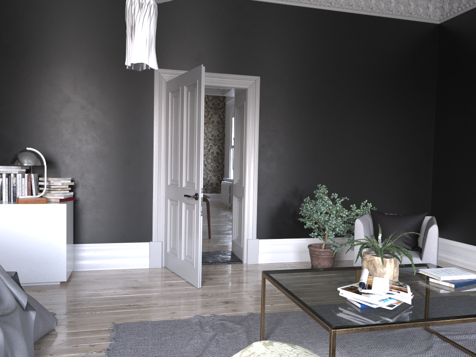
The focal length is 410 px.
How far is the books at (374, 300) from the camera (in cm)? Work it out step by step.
Edges: (342, 296), (402, 300)
Real span ≈ 34.1 cm
Apparent span = √((402 - 342)² + (300 - 296)²) = 60 px
Depth = focal length × real span / apparent span = 410 × 34.1 / 60 = 233.0 cm
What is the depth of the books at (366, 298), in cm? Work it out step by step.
Edges: (339, 293), (394, 302)
Real span ≈ 31.6 cm
Apparent span = √((394 - 339)² + (302 - 293)²) = 56 px
Depth = focal length × real span / apparent span = 410 × 31.6 / 56 = 231.4 cm
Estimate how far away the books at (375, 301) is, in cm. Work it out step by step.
Edges: (346, 298), (403, 301)
Real span ≈ 32.4 cm
Apparent span = √((403 - 346)² + (301 - 298)²) = 57 px
Depth = focal length × real span / apparent span = 410 × 32.4 / 57 = 233.1 cm
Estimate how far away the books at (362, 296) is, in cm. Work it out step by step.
Edges: (337, 287), (387, 297)
Real span ≈ 29.2 cm
Apparent span = √((387 - 337)² + (297 - 287)²) = 51 px
Depth = focal length × real span / apparent span = 410 × 29.2 / 51 = 234.7 cm
